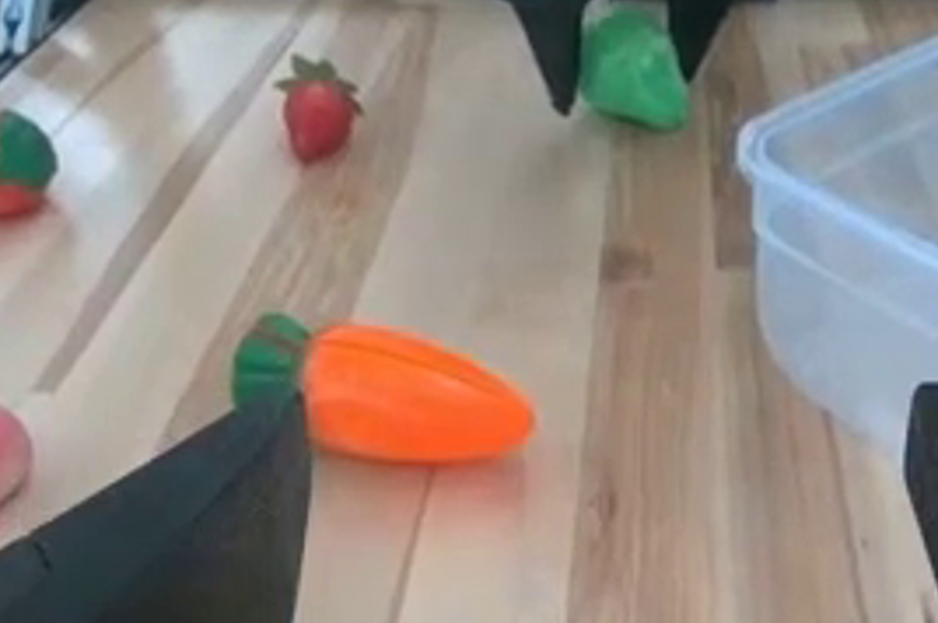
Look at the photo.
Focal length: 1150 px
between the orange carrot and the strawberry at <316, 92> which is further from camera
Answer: strawberry
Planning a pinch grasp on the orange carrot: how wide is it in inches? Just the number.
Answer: 1.5
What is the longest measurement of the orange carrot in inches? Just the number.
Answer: 3.5
